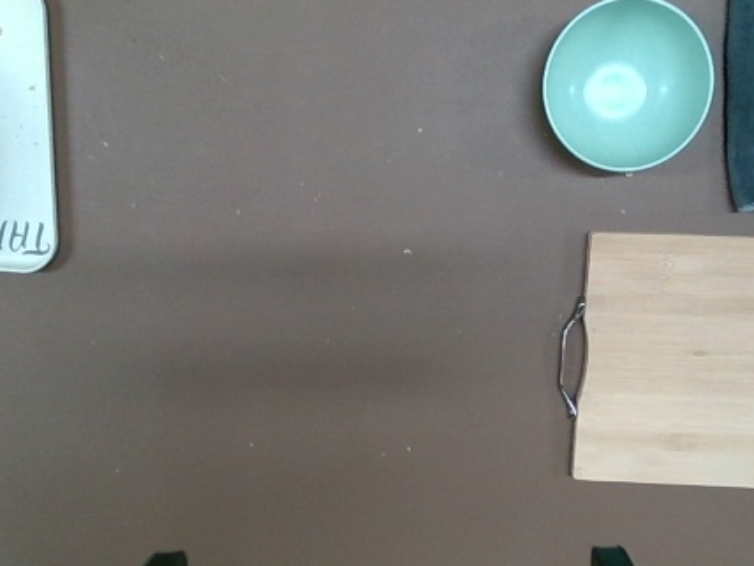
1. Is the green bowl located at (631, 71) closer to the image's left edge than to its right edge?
no
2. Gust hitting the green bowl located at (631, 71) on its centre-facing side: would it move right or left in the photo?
right
